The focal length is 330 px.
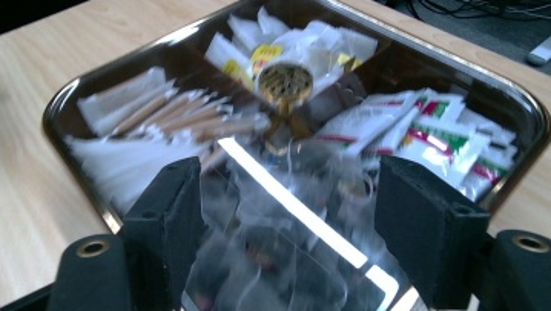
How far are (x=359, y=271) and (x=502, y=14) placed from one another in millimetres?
1862

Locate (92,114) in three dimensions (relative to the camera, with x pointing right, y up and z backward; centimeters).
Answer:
(-13.5, 3.1, -24.1)

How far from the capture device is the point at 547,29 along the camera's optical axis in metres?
1.492

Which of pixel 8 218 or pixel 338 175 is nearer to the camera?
pixel 338 175

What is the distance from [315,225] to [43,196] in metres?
0.211

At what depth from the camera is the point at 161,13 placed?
16.13 inches

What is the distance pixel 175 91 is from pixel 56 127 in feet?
0.288

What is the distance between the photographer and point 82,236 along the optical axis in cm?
22.8

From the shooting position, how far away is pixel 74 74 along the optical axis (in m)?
0.339

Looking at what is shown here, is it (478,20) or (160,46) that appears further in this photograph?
(478,20)

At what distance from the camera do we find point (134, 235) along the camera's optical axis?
67mm

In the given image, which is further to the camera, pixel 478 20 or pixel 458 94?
pixel 478 20

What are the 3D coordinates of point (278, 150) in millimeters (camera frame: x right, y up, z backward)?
(2, 3, -206)

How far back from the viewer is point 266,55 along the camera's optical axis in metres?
0.275

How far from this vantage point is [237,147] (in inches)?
8.18

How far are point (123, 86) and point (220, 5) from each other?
0.736ft

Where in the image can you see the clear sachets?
[283,255]

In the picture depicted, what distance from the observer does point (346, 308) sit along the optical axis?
0.151 meters
